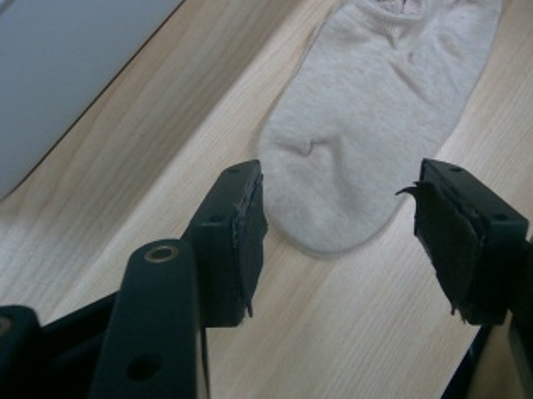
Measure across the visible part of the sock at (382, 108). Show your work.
Actual span ≈ 8.5 cm
Edges: (301, 62), (441, 142)
Span in pixels = √((441 - 301)² + (142 - 62)²) = 161 px
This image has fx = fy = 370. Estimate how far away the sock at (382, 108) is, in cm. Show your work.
Depth = focal length · actual span / span in pixels = 370 · 8.5 / 161 = 19.5 cm
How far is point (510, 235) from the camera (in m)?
0.076
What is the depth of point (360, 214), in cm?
18.6
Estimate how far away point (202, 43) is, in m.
0.182
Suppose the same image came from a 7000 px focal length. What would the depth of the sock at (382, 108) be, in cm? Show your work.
Depth = focal length · actual span / span in pixels = 7000 · 8.5 / 161 = 369.6 cm
